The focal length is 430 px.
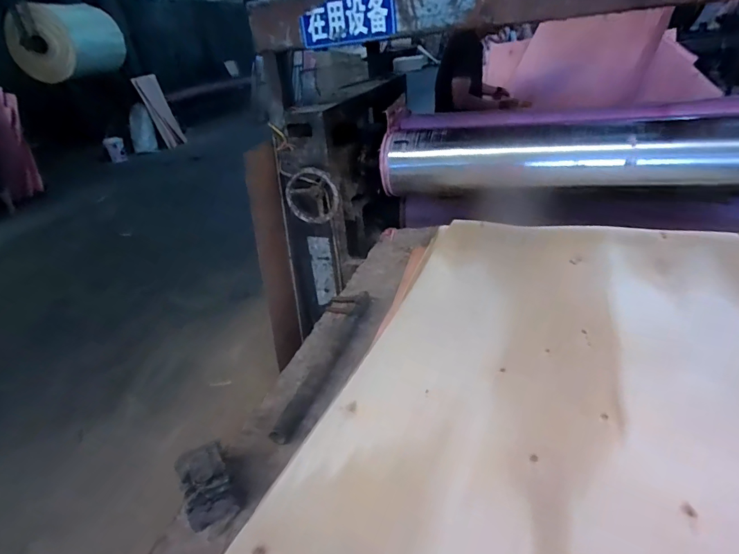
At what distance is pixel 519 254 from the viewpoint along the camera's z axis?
1147 millimetres

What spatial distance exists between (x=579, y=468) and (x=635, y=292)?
1.666 ft

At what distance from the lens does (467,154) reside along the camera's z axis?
1.351 metres

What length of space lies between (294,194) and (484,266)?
0.578 meters

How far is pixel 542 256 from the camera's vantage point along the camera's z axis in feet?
3.668

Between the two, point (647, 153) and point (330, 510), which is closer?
point (330, 510)

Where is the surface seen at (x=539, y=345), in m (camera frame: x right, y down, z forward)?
(0.321, 0.131, 0.830)

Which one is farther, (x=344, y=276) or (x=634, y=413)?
(x=344, y=276)

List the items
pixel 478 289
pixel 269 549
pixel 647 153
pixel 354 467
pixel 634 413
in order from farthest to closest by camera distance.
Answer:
pixel 647 153 → pixel 478 289 → pixel 634 413 → pixel 354 467 → pixel 269 549

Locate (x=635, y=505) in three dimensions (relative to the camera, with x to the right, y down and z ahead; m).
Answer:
(0.329, 0.282, 0.544)

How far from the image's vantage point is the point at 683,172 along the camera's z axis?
3.875 feet

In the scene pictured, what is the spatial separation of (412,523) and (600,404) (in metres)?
0.373

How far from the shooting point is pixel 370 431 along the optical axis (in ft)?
2.129

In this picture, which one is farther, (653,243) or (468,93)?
(468,93)

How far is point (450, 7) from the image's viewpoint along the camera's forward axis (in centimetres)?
97.9

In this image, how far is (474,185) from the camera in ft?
4.575

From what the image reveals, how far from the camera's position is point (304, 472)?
22.31 inches

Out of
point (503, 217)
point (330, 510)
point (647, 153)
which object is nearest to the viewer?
point (330, 510)

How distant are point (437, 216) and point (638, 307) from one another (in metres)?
0.796

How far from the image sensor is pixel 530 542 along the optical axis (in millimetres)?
512

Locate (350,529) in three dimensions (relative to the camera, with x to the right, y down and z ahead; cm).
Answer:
(-2.3, 30.0, 51.6)

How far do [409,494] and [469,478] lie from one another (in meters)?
0.086

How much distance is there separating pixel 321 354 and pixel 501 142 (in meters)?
0.839
